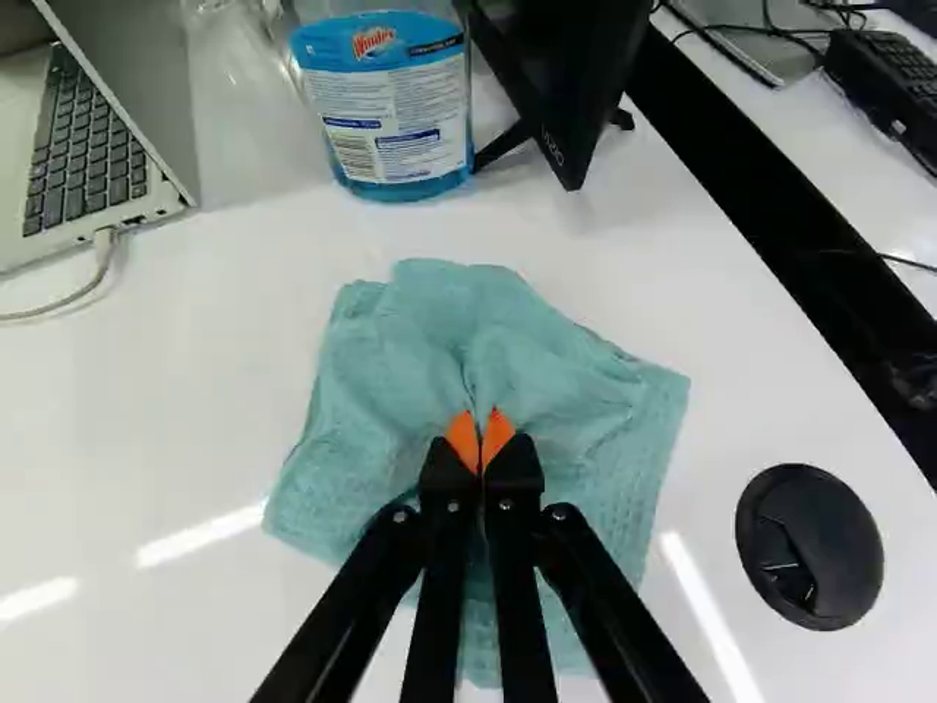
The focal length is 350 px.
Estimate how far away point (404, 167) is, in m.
0.249
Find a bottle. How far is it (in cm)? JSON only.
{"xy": [388, 126], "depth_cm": 22.1}
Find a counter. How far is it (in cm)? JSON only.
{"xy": [161, 396], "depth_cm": 22.5}
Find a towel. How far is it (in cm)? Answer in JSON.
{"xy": [410, 343], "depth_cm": 21.1}
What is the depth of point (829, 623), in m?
0.182
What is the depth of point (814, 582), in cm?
18.9
